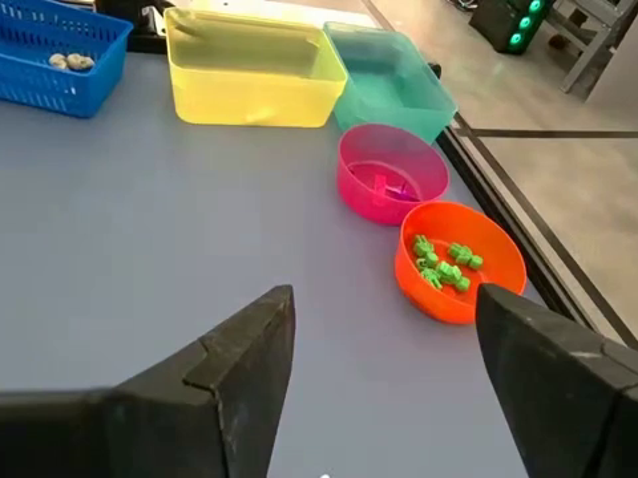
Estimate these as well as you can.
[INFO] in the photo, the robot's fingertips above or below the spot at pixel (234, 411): Above
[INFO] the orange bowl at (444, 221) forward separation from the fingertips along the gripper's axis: 31 cm
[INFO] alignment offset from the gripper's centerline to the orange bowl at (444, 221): Right by 9 cm / down by 8 cm
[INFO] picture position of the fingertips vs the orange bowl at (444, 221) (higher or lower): Lower
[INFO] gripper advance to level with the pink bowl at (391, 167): 39 cm
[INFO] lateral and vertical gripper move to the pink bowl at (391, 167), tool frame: Right by 4 cm / down by 5 cm
